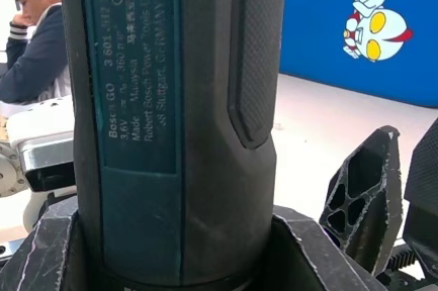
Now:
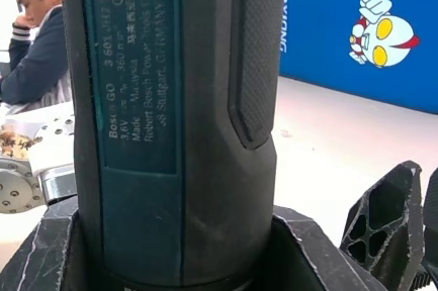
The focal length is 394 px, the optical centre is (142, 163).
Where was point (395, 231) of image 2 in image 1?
[373, 198]
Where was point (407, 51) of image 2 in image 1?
[400, 44]
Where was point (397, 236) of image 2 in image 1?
[375, 203]
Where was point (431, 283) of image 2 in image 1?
[416, 261]
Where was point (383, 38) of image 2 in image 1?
[377, 32]
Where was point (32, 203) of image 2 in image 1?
[17, 187]
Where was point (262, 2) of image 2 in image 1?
on the gripper
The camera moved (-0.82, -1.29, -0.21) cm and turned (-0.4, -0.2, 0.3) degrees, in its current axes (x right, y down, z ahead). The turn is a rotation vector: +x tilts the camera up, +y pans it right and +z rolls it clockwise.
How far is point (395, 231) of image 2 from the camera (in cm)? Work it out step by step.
Match in image 1: (373, 198)
Lens distortion: too large to triangulate
Depth: about 13.1 cm
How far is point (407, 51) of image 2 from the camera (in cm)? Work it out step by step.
Match in image 1: (400, 44)
Lens distortion: too large to triangulate
Depth: about 47.6 cm
